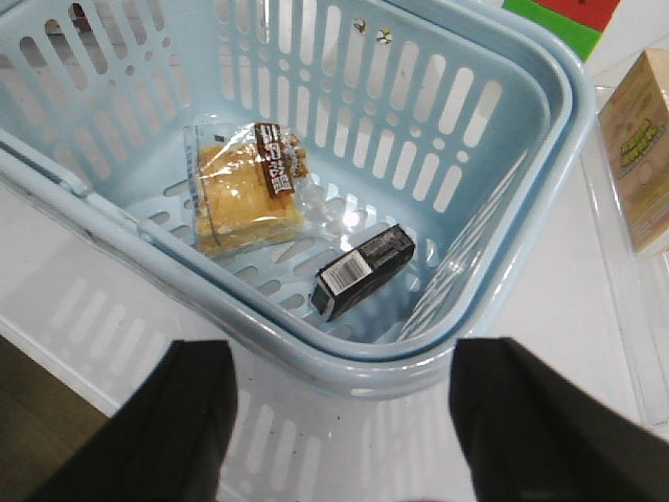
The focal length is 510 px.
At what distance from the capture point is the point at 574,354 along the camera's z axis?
391 millimetres

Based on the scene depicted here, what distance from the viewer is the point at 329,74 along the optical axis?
1.228 ft

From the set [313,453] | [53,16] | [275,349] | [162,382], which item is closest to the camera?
[162,382]

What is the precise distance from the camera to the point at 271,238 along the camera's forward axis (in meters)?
0.40

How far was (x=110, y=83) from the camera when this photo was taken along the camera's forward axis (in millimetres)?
364

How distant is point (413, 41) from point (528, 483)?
288 millimetres

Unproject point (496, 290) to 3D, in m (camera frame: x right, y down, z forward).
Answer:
(0.065, 0.020, 0.205)

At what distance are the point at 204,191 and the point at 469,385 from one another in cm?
30.8

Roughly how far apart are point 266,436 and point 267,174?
0.605 ft

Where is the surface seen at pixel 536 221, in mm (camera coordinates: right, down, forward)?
(88, -8, 222)

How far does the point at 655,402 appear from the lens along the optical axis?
1.234ft

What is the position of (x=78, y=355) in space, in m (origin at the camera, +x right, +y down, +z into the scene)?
(-0.177, 0.082, 0.365)

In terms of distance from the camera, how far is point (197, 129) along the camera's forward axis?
40.9 centimetres

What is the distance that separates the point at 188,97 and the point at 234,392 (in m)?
0.38

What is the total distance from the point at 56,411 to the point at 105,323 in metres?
0.88

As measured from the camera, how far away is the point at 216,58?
16.62 inches

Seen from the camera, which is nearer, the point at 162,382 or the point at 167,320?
the point at 162,382

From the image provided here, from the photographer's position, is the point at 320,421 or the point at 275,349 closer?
the point at 275,349

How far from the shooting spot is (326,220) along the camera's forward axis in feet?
1.40

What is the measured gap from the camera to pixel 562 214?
1.489 ft

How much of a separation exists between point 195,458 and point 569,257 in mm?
416

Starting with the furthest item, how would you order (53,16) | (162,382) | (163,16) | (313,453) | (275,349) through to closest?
(163,16), (313,453), (53,16), (275,349), (162,382)

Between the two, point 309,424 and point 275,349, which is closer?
point 275,349
